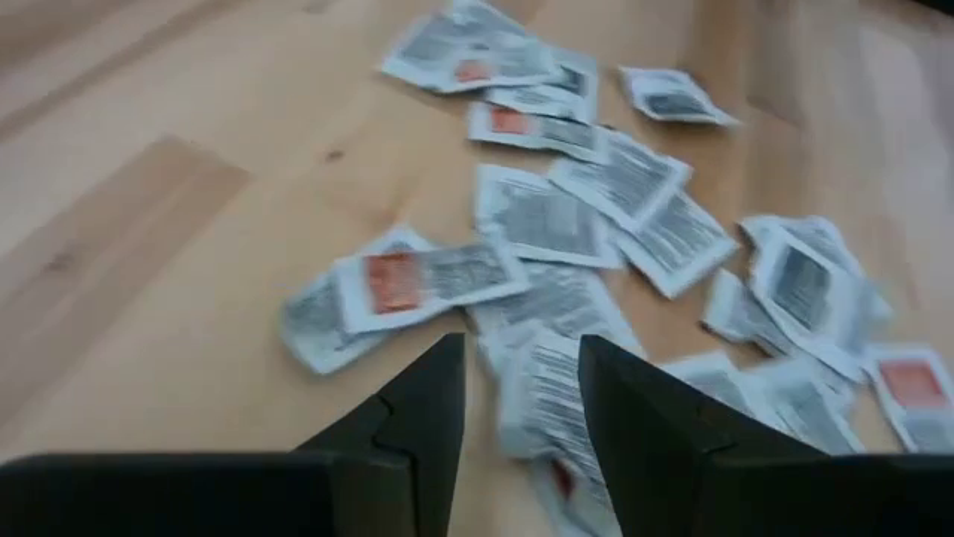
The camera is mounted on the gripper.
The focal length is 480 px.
Query: Would a 2 centimeters advance of the TCP along its approach vector fall short of the white antiseptic packet at <398, 288>? (Y/N)
Result: Y.
Query: lateral delta fingertips to the white antiseptic packet at <398, 288>
In centimetres, please.
Result: Measured left/right from the fingertips, the white antiseptic packet at <398, 288> sits 3.6 centimeters to the left.
